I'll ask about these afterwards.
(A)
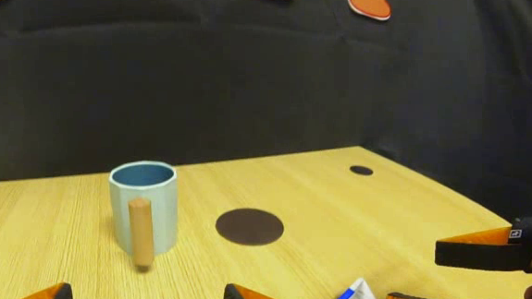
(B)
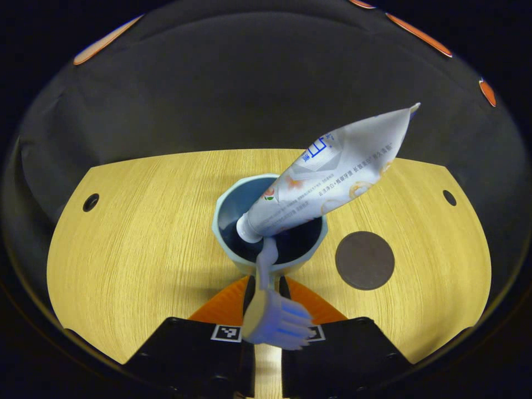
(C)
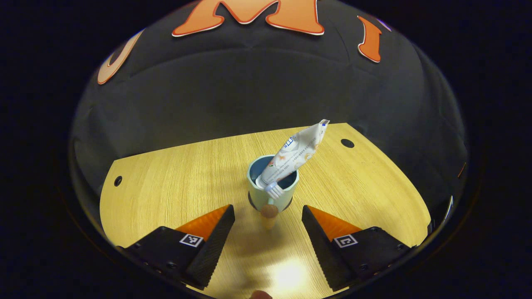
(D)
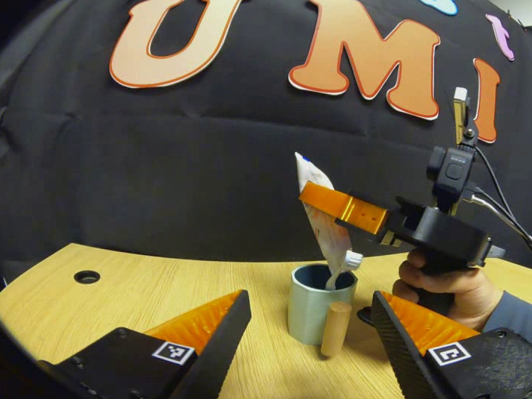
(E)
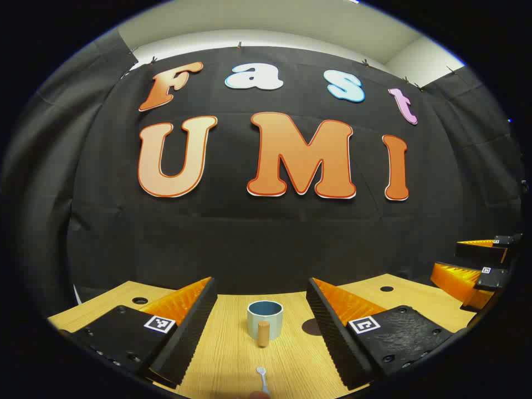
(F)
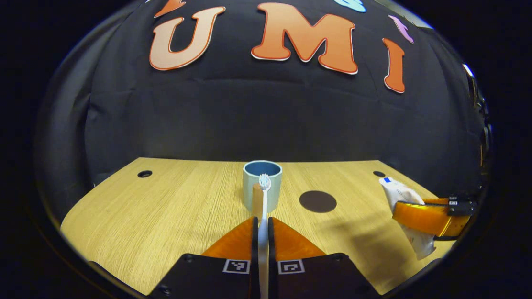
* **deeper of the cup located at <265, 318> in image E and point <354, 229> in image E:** point <354, 229> in image E
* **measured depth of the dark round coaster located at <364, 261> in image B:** 8.2 inches
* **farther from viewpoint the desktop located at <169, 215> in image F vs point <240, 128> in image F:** point <240, 128> in image F
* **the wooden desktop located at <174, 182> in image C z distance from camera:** 9.8 inches
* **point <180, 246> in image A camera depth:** 11.8 inches
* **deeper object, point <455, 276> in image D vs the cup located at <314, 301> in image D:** the cup located at <314, 301> in image D
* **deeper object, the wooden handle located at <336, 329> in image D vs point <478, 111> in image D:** point <478, 111> in image D
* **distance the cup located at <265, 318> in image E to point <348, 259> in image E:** 15.3 inches
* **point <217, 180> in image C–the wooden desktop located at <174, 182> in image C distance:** 4.3 inches
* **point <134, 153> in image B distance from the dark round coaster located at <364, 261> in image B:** 19.7 inches
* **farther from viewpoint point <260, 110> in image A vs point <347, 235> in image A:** point <260, 110> in image A
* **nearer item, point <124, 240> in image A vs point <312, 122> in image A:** point <124, 240> in image A
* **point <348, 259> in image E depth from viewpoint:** 20.7 inches
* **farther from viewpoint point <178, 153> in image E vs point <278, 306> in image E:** point <178, 153> in image E
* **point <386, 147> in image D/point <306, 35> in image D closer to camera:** point <306, 35> in image D
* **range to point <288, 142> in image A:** 24.0 inches
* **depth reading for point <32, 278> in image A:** 7.6 inches
